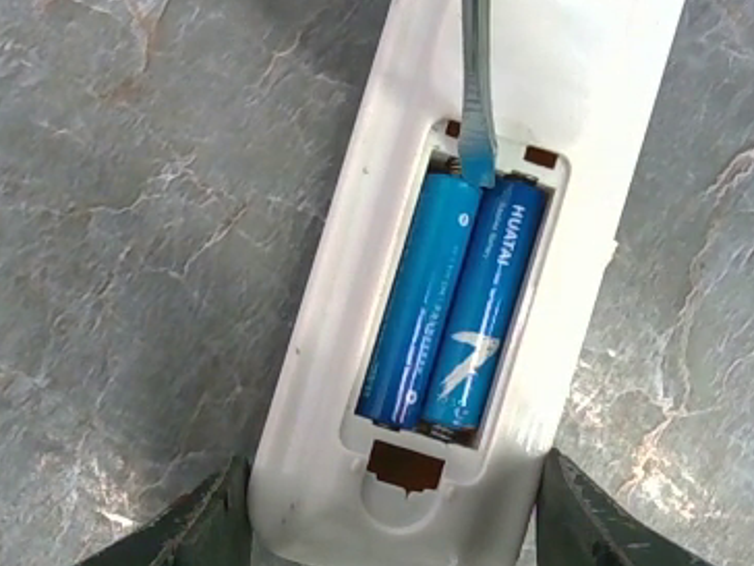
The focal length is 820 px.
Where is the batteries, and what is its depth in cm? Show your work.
Position in the image: (440, 301)
Endpoints: (416, 425), (485, 195)
Apparent span = √((485 - 416)² + (425 - 195)²) = 240 px
Actual span ≈ 4.1 cm
Depth = focal length × actual span / apparent span = 820 × 4.1 / 240 = 14.0 cm
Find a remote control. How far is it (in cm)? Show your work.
Position in the image: (614, 125)
Endpoints: (340, 177), (611, 256)
Apparent span = √((611 - 340)² + (256 - 177)²) = 282 px
Actual span ≈ 4.8 cm
Depth = focal length × actual span / apparent span = 820 × 4.8 / 282 = 14.0 cm
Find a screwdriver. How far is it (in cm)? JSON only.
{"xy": [473, 42], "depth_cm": 12.1}
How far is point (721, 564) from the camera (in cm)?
17.0
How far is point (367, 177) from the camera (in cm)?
13.6
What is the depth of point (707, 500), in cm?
16.9
